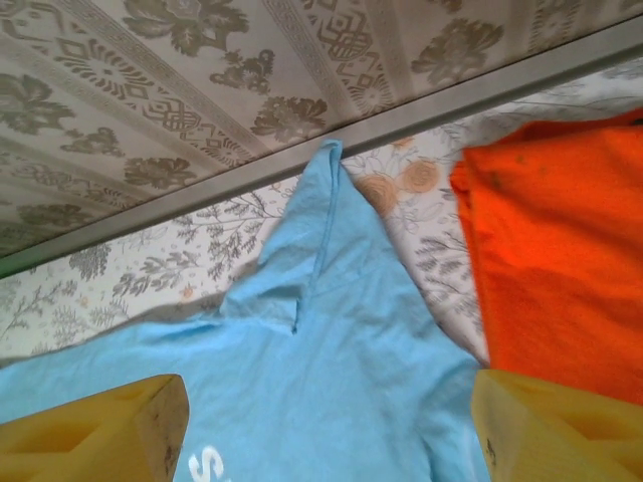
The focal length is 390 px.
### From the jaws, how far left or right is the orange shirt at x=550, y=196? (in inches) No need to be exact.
right 6 inches

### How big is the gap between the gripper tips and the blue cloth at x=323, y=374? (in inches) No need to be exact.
9 inches

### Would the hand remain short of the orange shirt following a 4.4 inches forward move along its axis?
yes

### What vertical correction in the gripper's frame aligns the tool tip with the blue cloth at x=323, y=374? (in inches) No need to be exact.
down 6 inches

